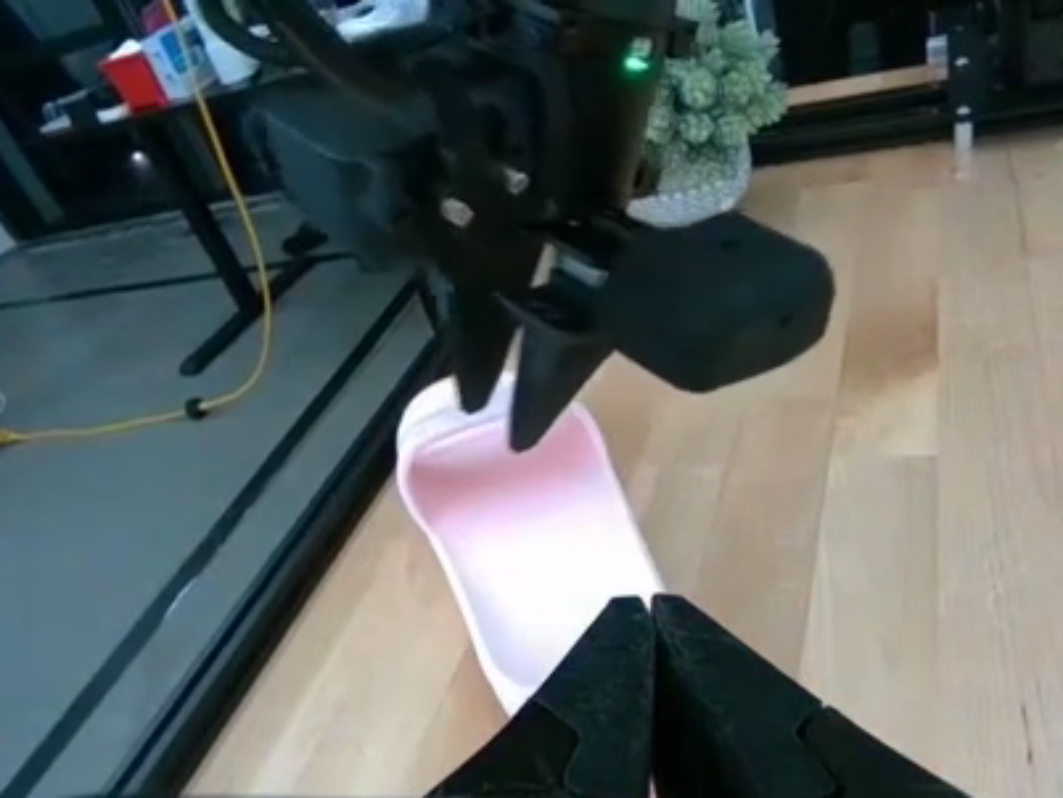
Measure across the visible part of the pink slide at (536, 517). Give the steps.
Physical size ≈ 9.2 cm
Edges: (442, 562), (616, 481)
Apparent size = √((616 − 442)² + (562 − 481)²) = 192 px
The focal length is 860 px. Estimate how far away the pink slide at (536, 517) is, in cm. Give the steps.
Depth = focal length × physical size / apparent size = 860 × 9.2 / 192 = 41.2 cm
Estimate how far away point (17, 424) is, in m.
2.989
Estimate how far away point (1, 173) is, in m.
4.631
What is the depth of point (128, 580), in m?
2.082
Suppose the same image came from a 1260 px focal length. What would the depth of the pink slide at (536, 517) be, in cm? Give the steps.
Depth = focal length × physical size / apparent size = 1260 × 9.2 / 192 = 60.4 cm
